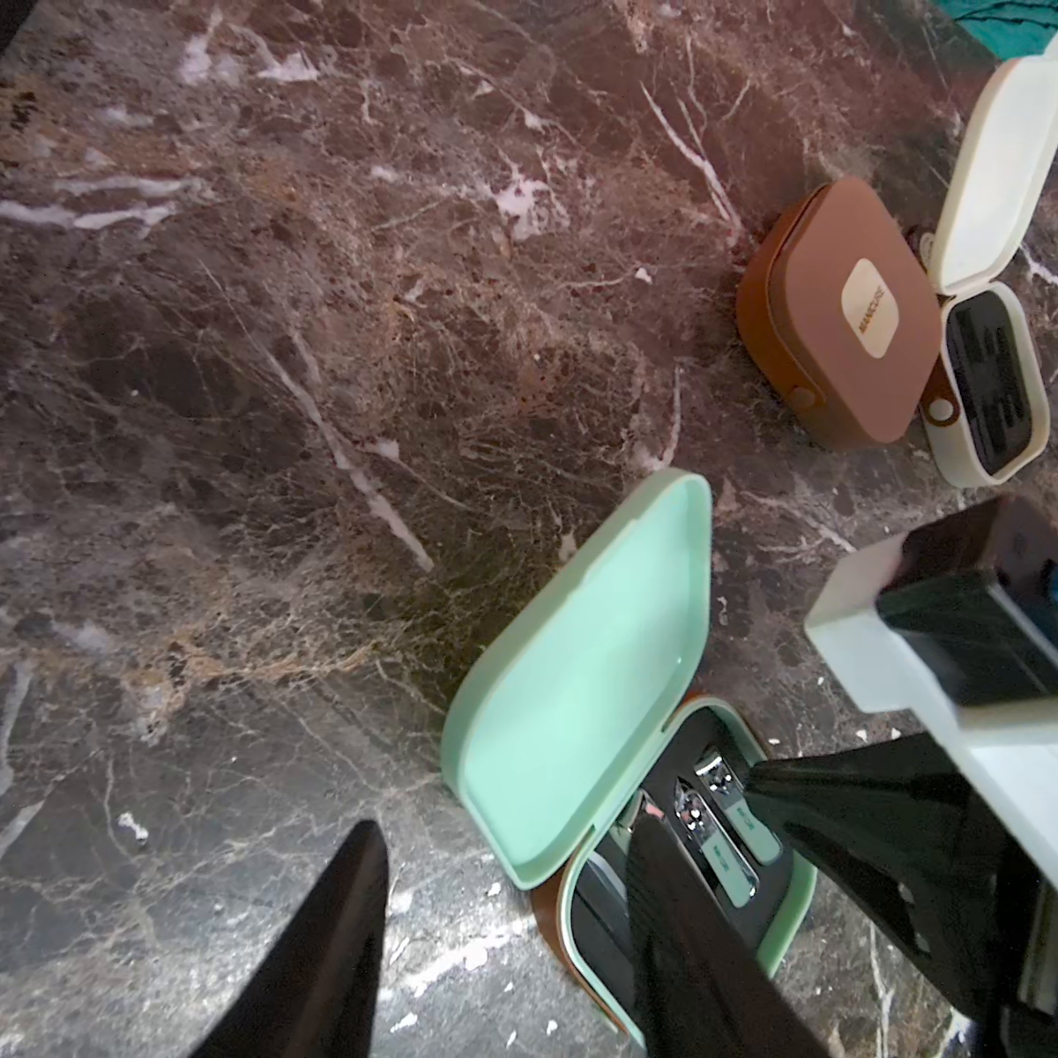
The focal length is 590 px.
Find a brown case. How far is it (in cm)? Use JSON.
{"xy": [849, 368], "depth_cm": 28.1}
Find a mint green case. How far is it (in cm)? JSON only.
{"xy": [567, 711], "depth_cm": 16.7}
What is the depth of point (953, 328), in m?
0.36
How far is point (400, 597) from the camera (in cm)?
20.2
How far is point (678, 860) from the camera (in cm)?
8.2
